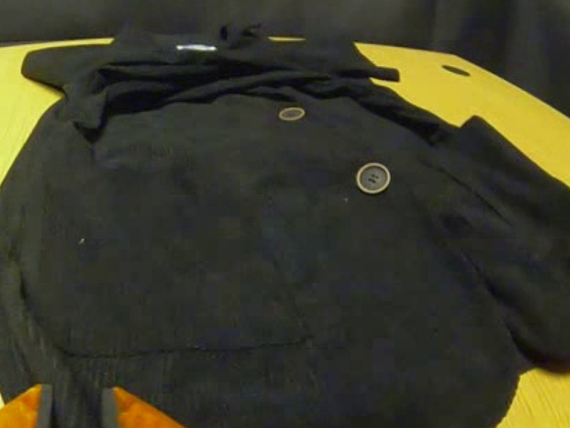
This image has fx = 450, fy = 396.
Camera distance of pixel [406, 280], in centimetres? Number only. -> 20.8
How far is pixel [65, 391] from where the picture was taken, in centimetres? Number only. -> 12.2
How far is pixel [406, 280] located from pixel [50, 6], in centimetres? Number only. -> 78.8
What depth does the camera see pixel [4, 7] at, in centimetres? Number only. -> 60.6
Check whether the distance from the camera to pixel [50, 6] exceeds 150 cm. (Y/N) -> N
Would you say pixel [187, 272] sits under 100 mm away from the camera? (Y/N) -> N
